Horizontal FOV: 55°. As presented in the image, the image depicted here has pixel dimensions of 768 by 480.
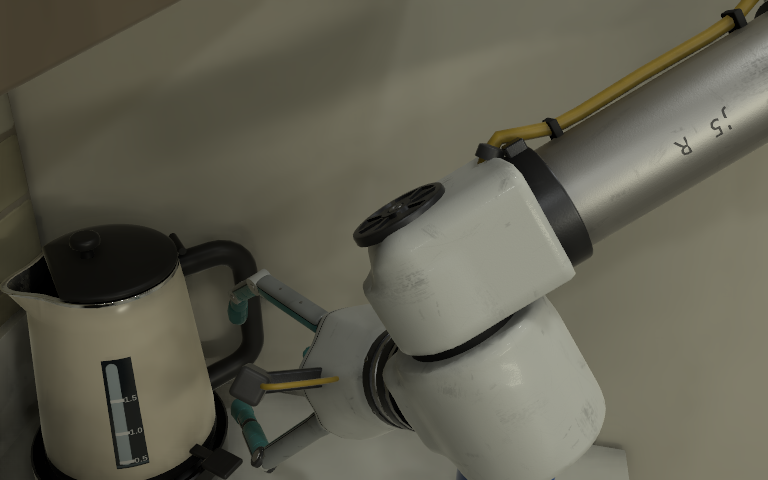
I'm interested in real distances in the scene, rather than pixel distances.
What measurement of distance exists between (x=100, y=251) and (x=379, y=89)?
0.880ft

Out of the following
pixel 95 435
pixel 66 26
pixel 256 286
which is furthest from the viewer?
pixel 95 435

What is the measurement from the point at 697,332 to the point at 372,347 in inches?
15.59

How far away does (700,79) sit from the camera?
31.2 cm

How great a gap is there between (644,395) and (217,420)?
1.389 feet

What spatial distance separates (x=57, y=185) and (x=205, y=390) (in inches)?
9.86

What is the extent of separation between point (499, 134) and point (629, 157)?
2.27 inches

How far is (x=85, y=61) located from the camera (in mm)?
650

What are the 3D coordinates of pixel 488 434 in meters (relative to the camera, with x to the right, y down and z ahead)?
(0.045, 0.084, 0.319)

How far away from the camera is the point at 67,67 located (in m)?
0.66

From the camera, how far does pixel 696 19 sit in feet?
1.78

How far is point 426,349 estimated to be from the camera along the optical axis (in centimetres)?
31.9

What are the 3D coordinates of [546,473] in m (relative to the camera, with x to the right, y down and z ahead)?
(0.071, 0.102, 0.322)

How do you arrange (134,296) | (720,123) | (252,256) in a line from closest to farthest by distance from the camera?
(720,123)
(134,296)
(252,256)

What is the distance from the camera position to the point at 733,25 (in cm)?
32.9

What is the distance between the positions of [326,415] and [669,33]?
1.233 feet

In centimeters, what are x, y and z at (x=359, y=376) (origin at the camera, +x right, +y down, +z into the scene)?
(-1.4, 7.7, 41.5)

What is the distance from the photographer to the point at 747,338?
26.33 inches

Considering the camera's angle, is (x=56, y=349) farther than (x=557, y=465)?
Yes

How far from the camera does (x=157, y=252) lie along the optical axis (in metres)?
0.62

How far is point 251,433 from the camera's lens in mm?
531

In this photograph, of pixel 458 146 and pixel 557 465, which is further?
pixel 458 146

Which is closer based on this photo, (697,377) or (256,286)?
(256,286)
